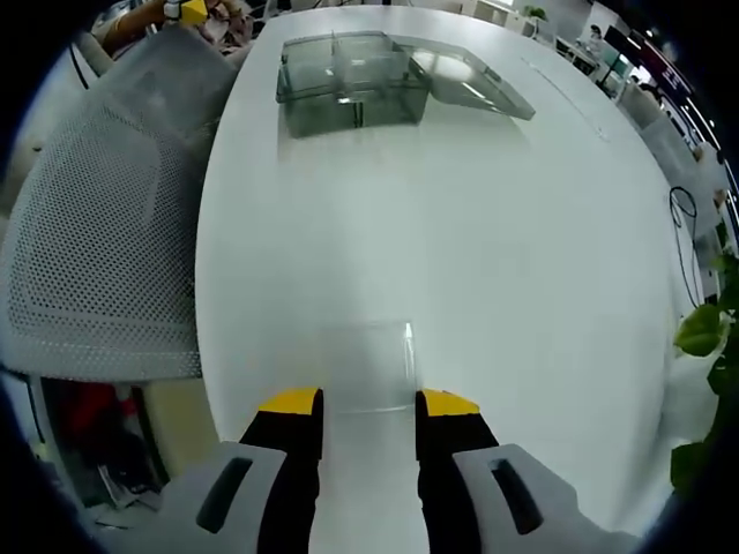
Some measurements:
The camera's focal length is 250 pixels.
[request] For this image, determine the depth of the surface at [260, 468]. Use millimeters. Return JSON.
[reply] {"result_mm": 48}
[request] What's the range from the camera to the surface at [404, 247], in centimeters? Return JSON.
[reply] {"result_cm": 14.2}
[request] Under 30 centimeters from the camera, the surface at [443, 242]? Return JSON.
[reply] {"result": true}
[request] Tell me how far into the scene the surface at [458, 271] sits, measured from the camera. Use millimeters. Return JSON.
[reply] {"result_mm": 139}
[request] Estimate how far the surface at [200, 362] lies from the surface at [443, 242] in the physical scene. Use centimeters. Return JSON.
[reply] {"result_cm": 17.1}
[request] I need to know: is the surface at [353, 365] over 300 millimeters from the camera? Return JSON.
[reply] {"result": false}
